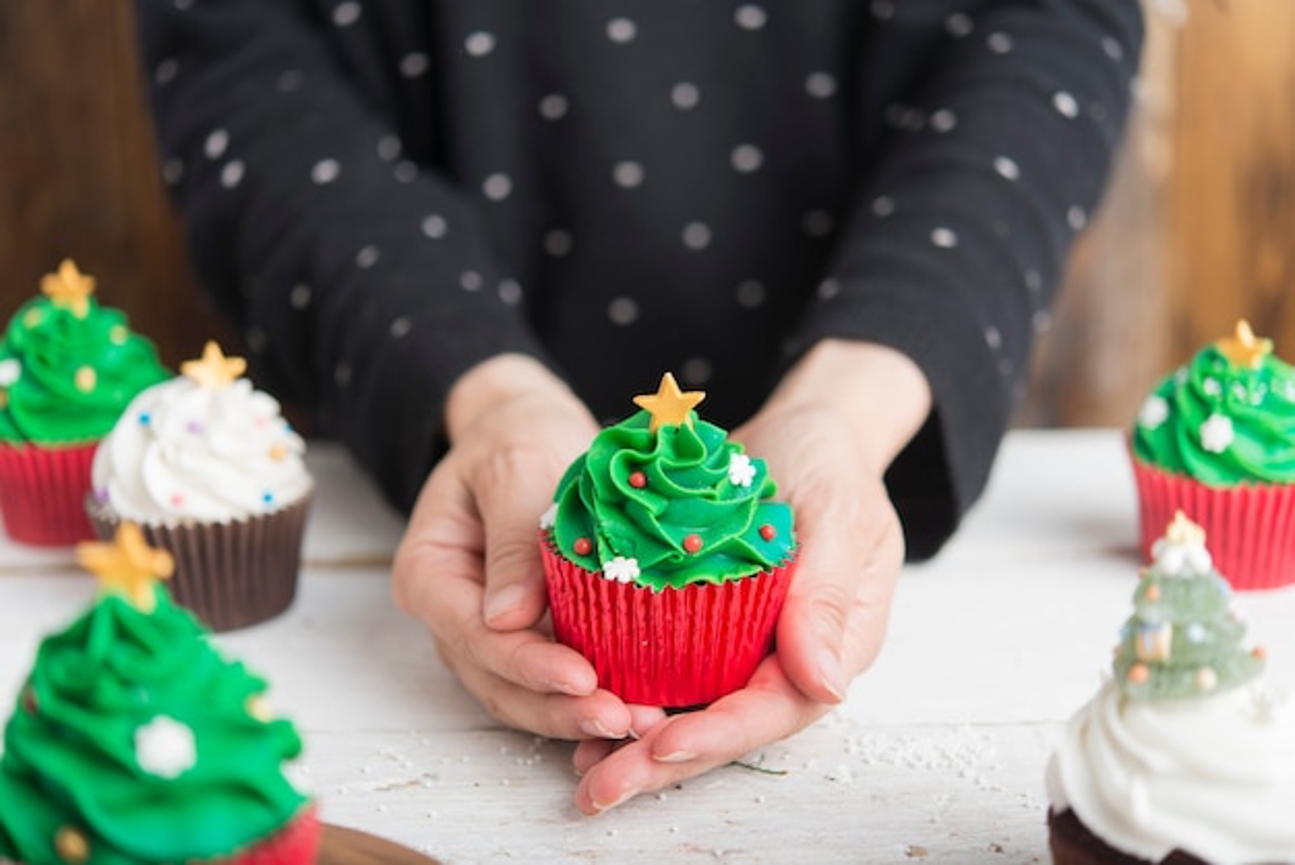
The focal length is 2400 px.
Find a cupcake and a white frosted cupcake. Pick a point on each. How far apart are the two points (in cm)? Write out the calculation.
Cupcake: at (669, 555), depth ≈ 65.3 cm
White frosted cupcake: at (209, 489), depth ≈ 76.0 cm
Offset in the image plane ≈ 14.5 cm
Depth offset = 76.0 − 65.3 = 10.7 cm
Total distance = √(offset in the image plane² + depth offset²) = √(14.5² + 10.7²) = 18.0 cm
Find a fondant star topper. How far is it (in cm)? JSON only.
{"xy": [127, 565], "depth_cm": 54.2}
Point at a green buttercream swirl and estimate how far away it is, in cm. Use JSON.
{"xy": [671, 505], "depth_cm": 65.3}
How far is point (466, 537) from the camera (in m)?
0.716
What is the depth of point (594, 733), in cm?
64.5
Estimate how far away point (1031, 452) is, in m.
0.895
